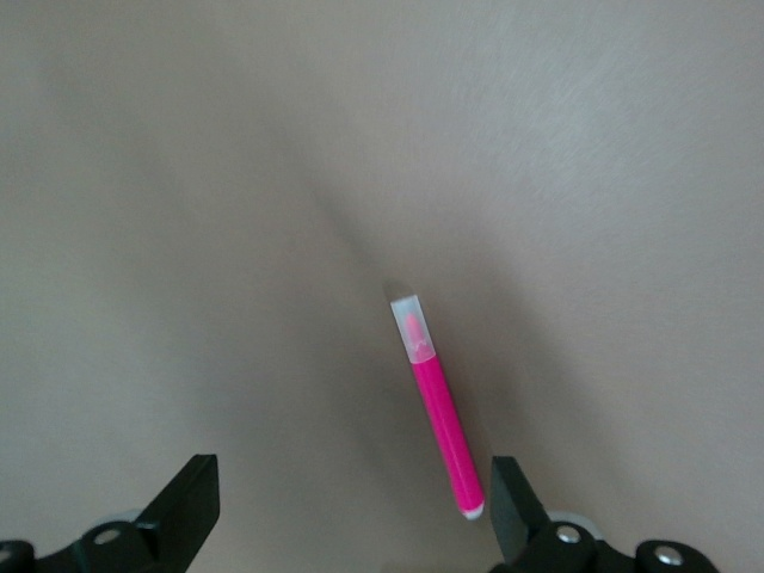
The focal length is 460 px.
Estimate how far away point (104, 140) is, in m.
0.29
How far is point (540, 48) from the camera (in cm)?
22.1
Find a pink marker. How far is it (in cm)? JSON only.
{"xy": [425, 364], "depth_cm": 26.0}
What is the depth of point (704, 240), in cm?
22.1
